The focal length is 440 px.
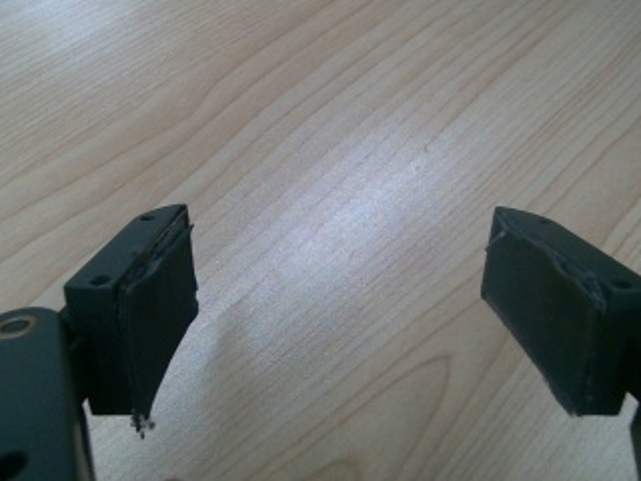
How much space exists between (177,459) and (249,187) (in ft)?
0.284

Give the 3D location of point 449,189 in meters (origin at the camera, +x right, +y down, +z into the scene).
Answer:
(0.045, -0.018, 0.154)

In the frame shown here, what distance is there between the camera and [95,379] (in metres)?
0.074

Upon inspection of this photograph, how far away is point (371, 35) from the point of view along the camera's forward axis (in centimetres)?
17.9

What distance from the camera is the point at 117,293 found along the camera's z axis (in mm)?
71

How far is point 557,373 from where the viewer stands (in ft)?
0.277

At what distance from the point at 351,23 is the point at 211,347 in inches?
5.54

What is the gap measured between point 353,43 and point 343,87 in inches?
0.92

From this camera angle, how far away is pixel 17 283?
13.5 centimetres

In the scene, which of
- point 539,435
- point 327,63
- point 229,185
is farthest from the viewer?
point 327,63

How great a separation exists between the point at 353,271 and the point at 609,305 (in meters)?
0.079

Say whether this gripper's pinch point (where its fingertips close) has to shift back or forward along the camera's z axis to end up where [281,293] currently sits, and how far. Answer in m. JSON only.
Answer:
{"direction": "forward", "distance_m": 0.030}

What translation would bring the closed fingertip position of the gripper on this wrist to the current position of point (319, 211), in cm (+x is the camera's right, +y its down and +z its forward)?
(-0.3, -0.5, 4.1)

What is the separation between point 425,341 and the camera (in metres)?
0.134

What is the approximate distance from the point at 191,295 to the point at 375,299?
0.058 metres

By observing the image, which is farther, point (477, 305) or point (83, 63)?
point (83, 63)

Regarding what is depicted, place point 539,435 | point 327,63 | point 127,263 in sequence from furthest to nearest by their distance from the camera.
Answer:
point 327,63, point 539,435, point 127,263

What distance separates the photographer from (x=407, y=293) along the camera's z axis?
13.9cm

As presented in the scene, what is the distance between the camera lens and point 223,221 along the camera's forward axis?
14.6 centimetres

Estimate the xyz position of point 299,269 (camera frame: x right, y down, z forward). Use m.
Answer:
(-0.007, 0.009, 0.141)

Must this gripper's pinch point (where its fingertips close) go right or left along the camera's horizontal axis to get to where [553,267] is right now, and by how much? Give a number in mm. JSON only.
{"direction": "right", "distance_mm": 41}

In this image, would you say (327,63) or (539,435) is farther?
(327,63)

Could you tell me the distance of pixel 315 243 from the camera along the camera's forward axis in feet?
0.473

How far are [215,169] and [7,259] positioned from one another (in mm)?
73

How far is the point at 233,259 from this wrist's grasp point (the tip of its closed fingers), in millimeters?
47

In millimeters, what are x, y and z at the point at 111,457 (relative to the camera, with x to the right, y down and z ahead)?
(-58, 60, 118)
